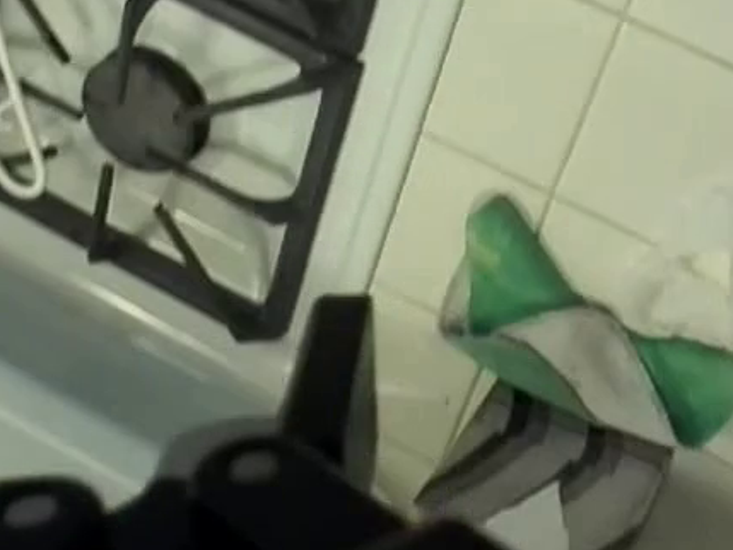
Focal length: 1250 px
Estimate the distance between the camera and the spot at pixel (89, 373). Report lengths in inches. 33.0
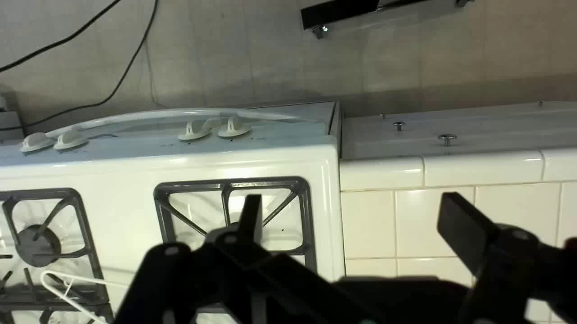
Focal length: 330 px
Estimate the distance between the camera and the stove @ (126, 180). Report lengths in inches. 22.0
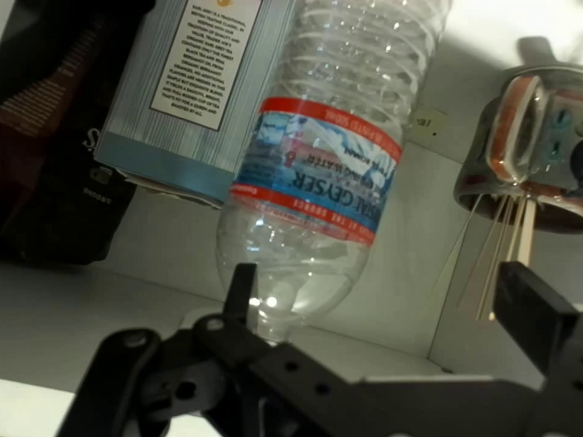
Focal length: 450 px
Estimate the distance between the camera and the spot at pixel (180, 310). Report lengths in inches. 12.7
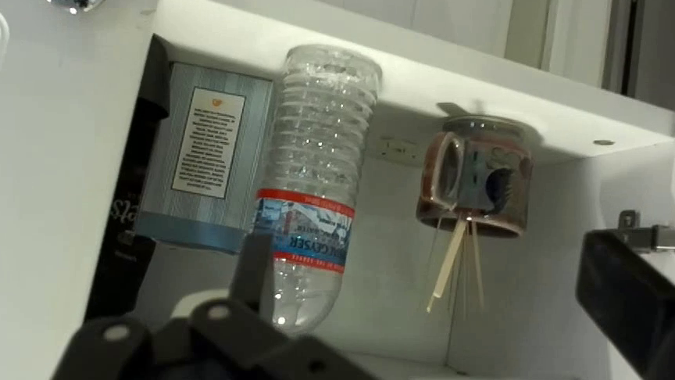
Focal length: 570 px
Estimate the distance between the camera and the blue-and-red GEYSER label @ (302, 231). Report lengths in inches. 12.8
